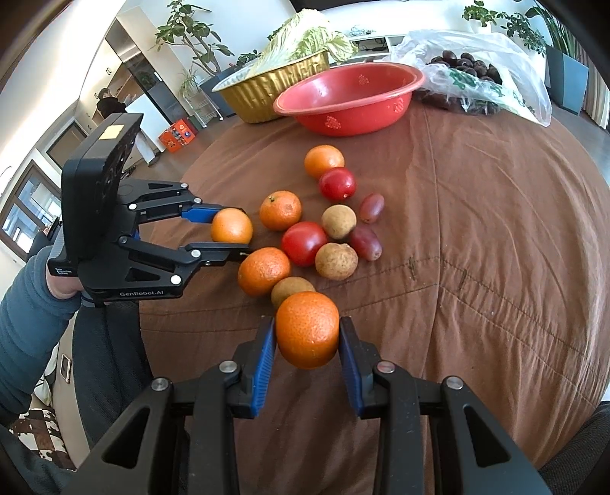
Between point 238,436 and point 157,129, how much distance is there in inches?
138.53

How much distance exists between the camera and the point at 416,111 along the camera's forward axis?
229 millimetres

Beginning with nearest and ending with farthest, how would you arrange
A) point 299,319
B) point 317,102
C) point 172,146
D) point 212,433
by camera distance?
1. point 212,433
2. point 299,319
3. point 317,102
4. point 172,146

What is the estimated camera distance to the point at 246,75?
391 mm

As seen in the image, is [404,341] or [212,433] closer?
[212,433]

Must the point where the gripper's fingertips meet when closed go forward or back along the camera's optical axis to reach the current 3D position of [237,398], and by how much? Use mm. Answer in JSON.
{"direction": "back", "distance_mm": 66}

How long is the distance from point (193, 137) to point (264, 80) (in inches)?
107.29

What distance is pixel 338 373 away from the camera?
123 millimetres

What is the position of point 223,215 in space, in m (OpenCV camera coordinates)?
(-0.068, -0.040, 0.182)

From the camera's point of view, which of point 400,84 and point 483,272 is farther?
point 400,84

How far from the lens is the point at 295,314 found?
103mm

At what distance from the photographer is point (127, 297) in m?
0.124

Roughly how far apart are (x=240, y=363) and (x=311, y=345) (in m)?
0.032

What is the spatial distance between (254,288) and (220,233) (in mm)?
60

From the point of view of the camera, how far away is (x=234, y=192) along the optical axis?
0.263 m

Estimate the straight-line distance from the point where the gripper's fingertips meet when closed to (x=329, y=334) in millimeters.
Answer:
31

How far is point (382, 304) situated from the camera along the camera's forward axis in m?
0.135

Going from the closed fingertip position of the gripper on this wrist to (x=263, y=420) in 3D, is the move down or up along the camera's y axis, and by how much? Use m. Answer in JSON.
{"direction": "down", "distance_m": 0.063}

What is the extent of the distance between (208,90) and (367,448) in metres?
2.798

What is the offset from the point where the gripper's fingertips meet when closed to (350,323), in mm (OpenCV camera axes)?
(20, -9, -23)

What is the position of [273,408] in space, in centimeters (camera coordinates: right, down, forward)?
(-2.0, 9.0, 12.5)

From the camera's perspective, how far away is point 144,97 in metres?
1.915

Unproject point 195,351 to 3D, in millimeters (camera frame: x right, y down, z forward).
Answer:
(-91, 72, 168)

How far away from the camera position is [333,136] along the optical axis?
0.807 ft

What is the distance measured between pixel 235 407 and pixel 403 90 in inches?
10.20

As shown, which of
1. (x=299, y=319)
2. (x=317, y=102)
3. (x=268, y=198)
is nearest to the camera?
(x=299, y=319)

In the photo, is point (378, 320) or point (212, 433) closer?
point (212, 433)
